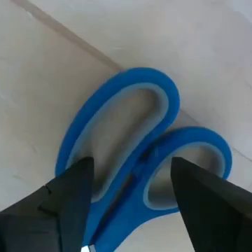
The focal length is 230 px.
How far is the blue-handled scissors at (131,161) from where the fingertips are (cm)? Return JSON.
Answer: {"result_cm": 0.6}
